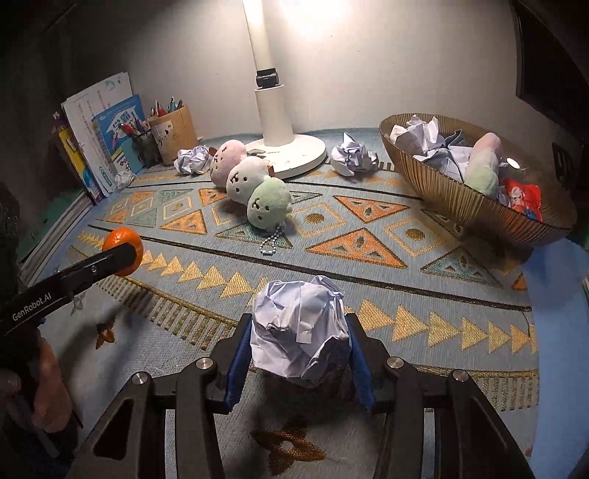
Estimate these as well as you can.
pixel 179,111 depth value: 34.3 cm
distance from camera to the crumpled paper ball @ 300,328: 8.9 cm
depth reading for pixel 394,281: 16.4 cm
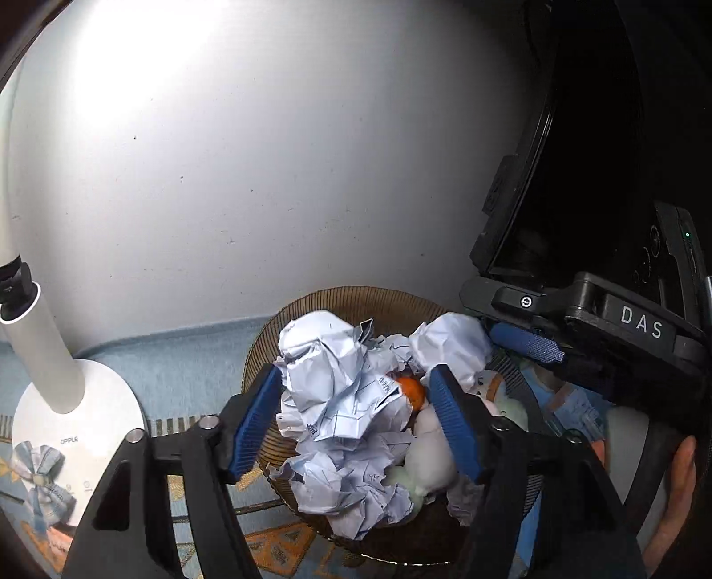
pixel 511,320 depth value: 11.9 cm
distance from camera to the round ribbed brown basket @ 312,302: 25.6 cm
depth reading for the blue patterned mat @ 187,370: 21.9 cm
